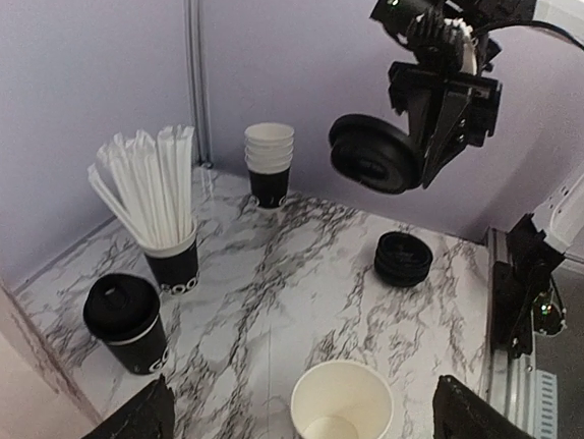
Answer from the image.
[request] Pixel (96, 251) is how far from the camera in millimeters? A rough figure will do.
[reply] 566 millimetres
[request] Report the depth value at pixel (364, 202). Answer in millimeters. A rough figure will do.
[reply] 755 millimetres
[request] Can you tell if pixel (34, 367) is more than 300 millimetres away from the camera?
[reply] no
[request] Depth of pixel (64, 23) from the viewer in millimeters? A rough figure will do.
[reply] 441 millimetres
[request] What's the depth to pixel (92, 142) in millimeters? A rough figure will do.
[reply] 584 millimetres
